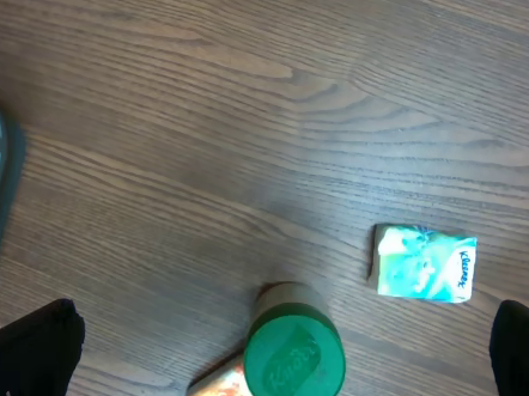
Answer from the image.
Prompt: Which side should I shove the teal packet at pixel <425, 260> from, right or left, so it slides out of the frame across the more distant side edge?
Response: Right

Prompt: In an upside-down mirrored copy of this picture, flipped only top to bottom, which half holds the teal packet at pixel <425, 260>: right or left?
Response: Right

